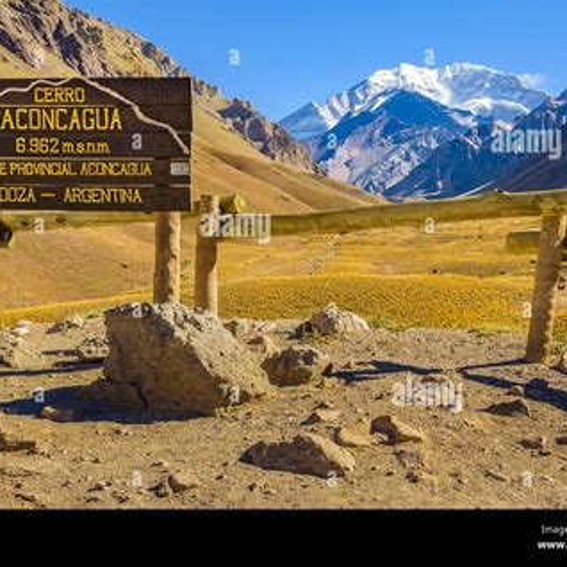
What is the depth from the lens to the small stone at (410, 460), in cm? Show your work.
Opposite edges: (395, 458), (426, 458)
Physical size parallel to the image plane ≈ 34.4 cm
Size in the image = 426 - 395 = 31 px
Focal length ≈ 800 px
Distance from the camera = focal length × physical size / size in the image = 800 × 34.4 / 31 = 887.7 cm
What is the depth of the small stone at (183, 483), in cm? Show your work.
Opposite edges: (167, 482), (200, 482)
Physical size parallel to the image plane ≈ 33.2 cm
Size in the image = 200 - 167 = 33 px
Distance from the camera = focal length × physical size / size in the image = 800 × 33.2 / 33 = 804.8 cm
